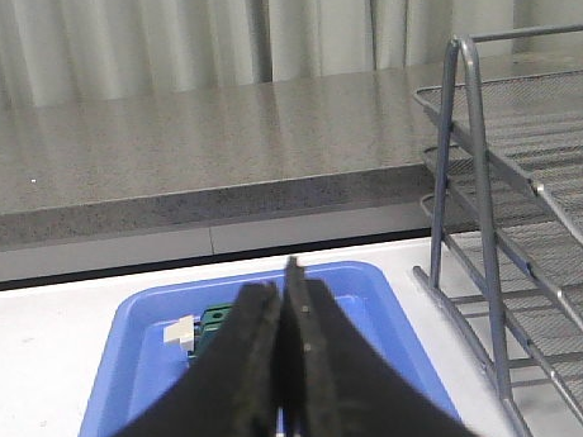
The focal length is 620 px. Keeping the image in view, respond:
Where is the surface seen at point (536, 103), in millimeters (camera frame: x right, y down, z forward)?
(253, -120, 644)

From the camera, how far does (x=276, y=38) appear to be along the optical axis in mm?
1159

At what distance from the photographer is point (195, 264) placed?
0.751 m

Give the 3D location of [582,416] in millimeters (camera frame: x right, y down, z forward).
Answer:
(175, 118, 388)

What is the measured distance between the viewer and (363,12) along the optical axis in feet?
3.755

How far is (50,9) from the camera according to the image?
3.742ft

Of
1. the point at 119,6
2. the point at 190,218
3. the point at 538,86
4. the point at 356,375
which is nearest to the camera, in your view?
the point at 356,375

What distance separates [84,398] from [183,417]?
505 millimetres

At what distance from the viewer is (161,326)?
0.618 meters

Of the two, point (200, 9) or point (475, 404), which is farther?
point (200, 9)

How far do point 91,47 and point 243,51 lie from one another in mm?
287

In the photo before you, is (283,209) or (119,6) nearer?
(283,209)

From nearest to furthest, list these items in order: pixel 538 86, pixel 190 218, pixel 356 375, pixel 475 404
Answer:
pixel 356 375 < pixel 475 404 < pixel 538 86 < pixel 190 218

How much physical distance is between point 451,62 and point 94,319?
434 mm

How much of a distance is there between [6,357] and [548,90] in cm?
60.1

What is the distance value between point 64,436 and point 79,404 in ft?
0.119

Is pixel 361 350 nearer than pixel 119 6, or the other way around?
pixel 361 350

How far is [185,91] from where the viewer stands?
119.1cm

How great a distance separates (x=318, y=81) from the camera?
118.4cm

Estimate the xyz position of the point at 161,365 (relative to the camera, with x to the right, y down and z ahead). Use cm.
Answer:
(-11.6, 13.0, 56.2)

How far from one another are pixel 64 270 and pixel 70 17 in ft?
2.040

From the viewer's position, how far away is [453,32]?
3.944ft

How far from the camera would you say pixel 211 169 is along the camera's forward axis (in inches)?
30.28
